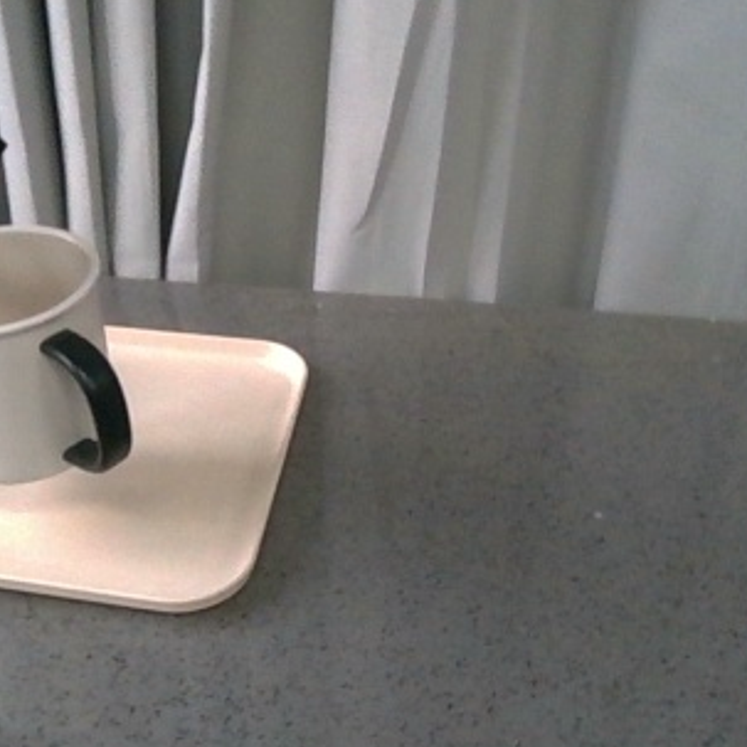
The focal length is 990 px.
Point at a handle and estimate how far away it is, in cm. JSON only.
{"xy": [65, 346], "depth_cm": 40.3}
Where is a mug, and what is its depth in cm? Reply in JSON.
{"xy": [11, 380], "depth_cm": 40.4}
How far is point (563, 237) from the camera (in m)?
0.661
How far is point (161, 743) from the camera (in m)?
0.372
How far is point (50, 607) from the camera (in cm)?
43.2
